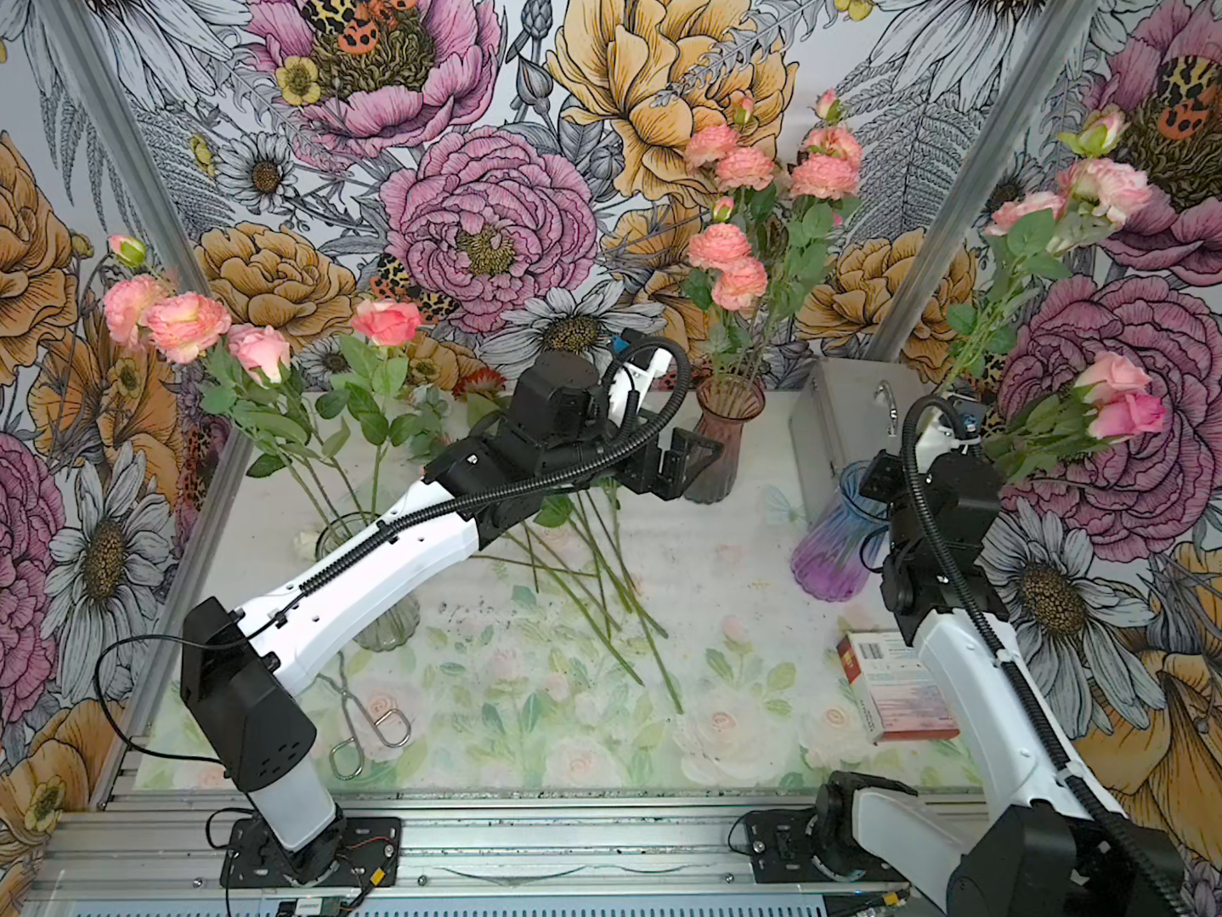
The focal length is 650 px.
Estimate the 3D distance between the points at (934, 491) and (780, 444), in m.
0.58
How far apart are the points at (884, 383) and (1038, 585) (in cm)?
33.5
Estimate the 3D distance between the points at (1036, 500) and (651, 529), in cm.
51.4
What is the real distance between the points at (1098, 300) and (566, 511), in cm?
73.2
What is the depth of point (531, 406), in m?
0.53
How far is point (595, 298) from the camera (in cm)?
111.3
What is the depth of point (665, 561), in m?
1.01
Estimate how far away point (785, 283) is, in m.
0.85
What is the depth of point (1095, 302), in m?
0.76
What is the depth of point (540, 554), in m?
1.01
